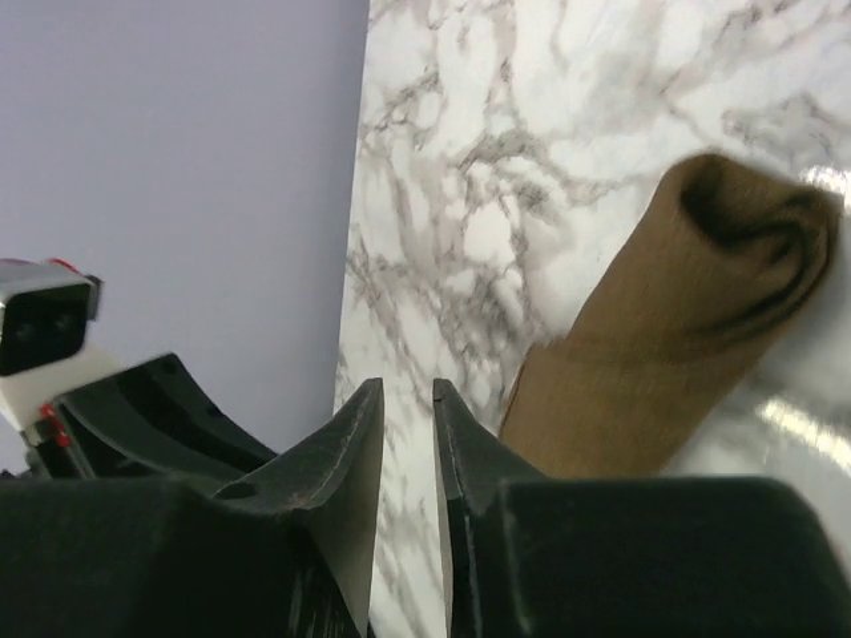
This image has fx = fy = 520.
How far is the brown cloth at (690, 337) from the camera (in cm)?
16.5
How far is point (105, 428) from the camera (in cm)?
21.7
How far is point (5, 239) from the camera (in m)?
0.48
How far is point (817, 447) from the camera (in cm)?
16.4
